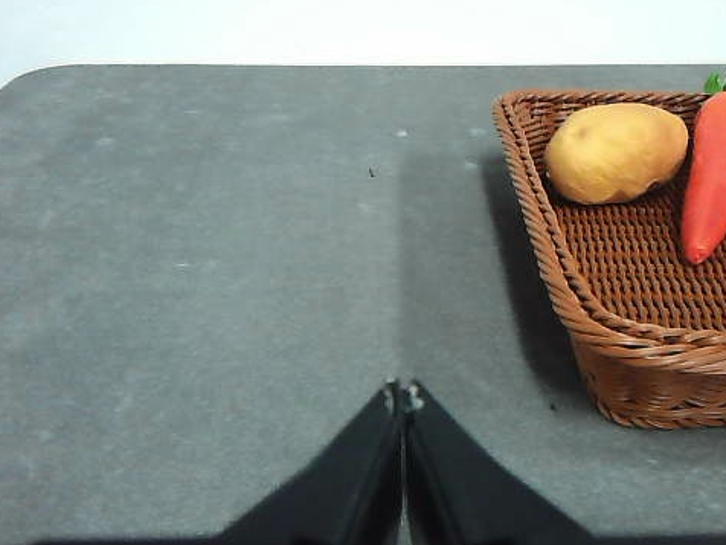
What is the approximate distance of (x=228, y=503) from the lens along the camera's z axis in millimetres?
258

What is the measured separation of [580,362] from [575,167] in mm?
159

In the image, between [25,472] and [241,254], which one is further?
[241,254]

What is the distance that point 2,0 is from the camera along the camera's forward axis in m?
0.682

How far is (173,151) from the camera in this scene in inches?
20.71

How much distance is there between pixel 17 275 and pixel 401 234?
213mm

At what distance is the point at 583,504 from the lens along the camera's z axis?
25.5 centimetres

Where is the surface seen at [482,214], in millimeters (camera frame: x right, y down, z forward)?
(78, -38, 446)

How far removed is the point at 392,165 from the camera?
51.1cm

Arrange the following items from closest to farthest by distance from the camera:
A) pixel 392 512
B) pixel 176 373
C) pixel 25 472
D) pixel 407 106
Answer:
pixel 392 512, pixel 25 472, pixel 176 373, pixel 407 106

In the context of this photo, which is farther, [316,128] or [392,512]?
[316,128]

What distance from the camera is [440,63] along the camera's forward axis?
28.80 inches

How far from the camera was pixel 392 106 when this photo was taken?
0.621 m

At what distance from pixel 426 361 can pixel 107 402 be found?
0.140 meters

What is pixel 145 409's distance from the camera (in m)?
0.298

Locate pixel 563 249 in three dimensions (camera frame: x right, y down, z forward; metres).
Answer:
(0.088, -0.010, 0.298)

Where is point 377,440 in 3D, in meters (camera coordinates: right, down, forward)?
(0.002, 0.025, 0.104)

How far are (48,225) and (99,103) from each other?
232 millimetres

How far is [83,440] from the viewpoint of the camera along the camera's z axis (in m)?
0.284

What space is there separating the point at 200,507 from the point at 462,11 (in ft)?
1.936

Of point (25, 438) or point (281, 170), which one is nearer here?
point (25, 438)

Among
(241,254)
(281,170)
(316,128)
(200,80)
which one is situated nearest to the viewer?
(241,254)

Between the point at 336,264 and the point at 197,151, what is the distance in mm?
191
